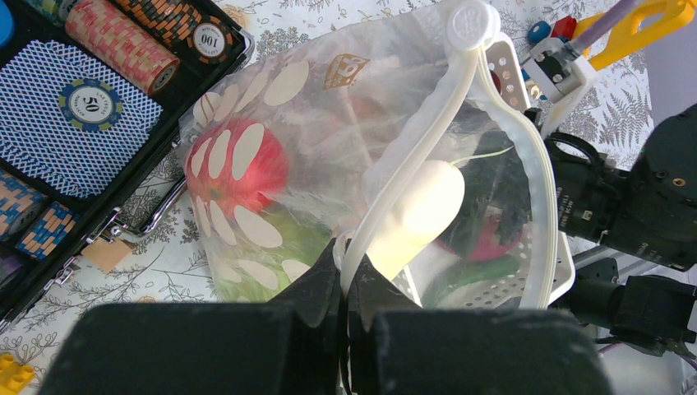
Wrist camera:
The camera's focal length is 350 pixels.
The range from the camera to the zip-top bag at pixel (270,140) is 18.5 cm.
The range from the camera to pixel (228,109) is 24.0 cm.
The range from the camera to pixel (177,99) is 30.2 cm.
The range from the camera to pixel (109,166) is 27.4 cm.
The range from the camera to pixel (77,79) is 26.5 cm.
